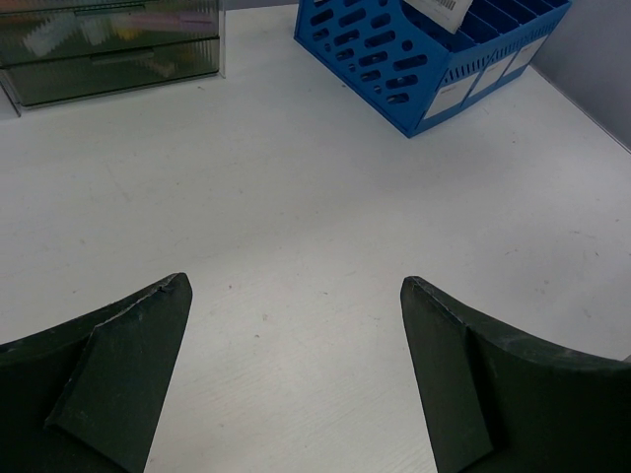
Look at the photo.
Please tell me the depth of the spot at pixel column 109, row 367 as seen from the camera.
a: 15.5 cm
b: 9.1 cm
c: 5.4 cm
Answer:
b
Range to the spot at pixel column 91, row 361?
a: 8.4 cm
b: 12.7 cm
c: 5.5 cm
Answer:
a
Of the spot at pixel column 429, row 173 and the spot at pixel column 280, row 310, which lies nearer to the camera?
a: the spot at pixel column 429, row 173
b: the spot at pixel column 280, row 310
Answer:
b
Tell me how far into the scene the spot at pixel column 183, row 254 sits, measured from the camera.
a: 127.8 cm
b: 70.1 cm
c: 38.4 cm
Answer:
c
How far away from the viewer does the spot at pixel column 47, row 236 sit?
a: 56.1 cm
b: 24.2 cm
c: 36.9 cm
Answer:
c
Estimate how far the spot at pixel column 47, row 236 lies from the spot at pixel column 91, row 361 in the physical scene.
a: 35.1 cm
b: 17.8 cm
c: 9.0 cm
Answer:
a
